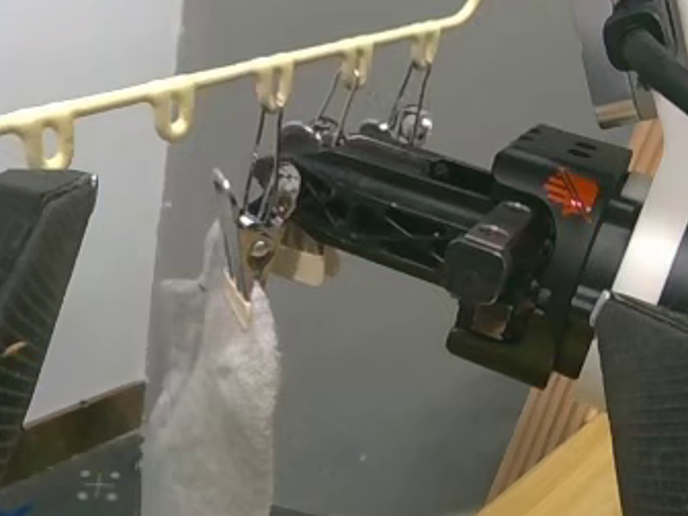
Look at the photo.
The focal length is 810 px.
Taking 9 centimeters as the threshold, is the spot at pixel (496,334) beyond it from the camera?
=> yes
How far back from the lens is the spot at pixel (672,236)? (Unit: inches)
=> 7.3
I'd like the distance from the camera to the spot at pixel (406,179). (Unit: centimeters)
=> 20.1
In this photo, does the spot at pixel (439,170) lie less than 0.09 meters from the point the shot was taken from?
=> no
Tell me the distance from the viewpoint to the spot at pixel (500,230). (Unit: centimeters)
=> 18.1
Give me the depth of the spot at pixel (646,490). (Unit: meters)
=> 0.093
